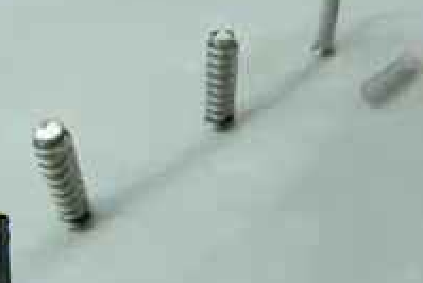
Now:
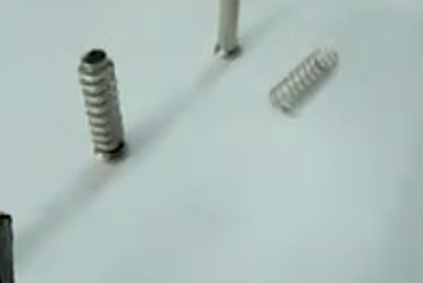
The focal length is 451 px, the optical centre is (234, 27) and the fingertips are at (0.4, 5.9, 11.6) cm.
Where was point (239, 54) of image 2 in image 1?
[333, 53]
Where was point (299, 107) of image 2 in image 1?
[385, 105]
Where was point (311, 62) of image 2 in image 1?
[398, 66]
